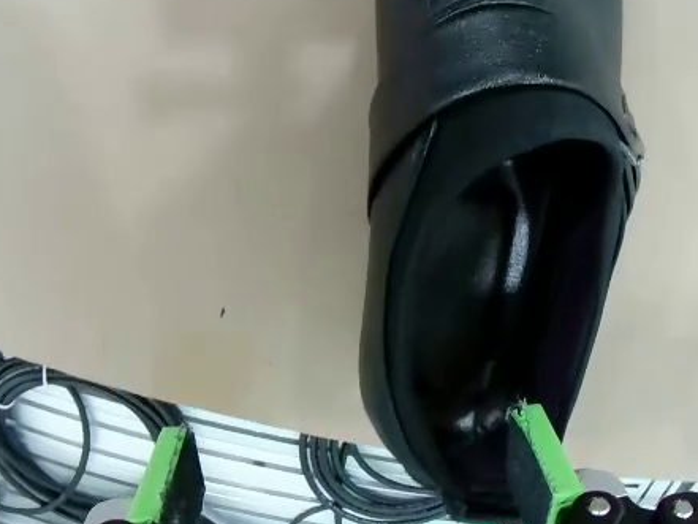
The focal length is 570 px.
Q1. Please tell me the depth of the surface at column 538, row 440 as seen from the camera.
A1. Roughly 11.6 cm from the viewpoint.

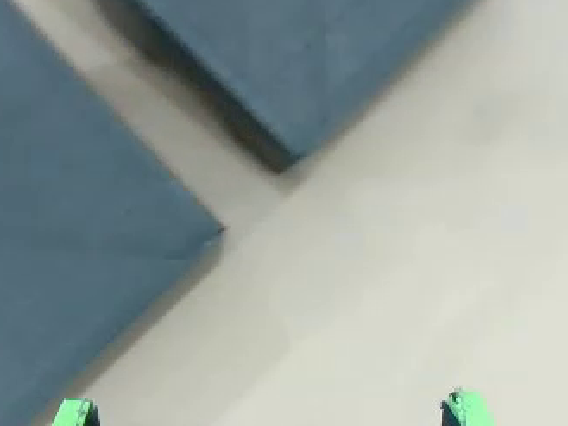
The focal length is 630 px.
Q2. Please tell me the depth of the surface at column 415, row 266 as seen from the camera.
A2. Roughly 36.9 cm from the viewpoint.

